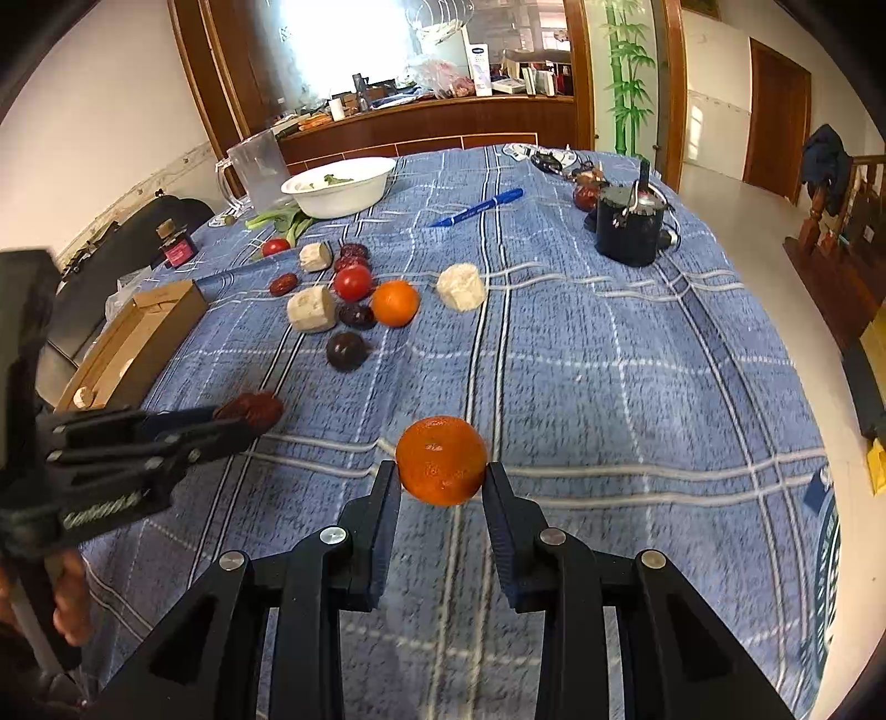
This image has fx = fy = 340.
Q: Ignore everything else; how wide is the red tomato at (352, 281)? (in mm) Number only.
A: 30
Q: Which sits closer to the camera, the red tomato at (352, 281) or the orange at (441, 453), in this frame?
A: orange
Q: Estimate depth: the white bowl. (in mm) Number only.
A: 348
